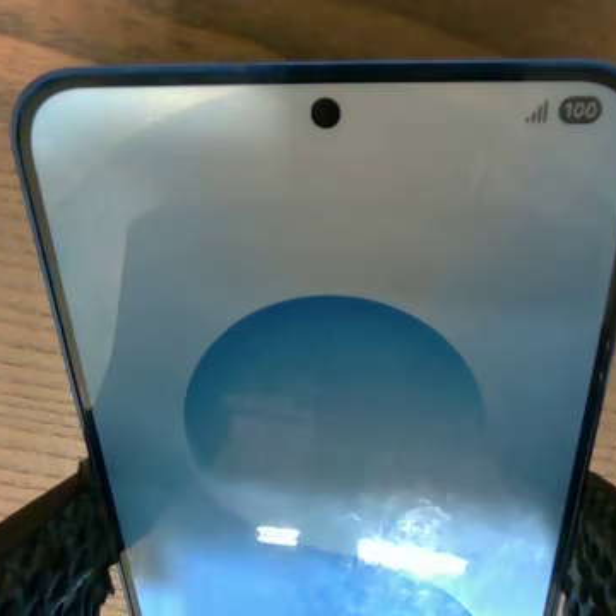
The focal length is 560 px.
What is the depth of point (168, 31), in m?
0.103
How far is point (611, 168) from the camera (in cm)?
7.1
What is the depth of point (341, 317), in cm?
7.8
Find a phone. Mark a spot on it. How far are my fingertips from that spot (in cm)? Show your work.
Where the fingertips would meet: pixel (335, 505), depth ≈ 9.5 cm
Phone: pixel (334, 233), depth ≈ 7.4 cm
Forward = object depth - fingertip depth = 7.4 - 9.5 = -2.1 cm
Right of the fingertips ≈ 0.0 cm
Down from the fingertips ≈ -4.4 cm
Total distance = sqrt(forward^2 + right^2 + down^2) = sqrt((-2.1)^2 + 0.0^2 + (-4.4)^2) = 4.9 cm
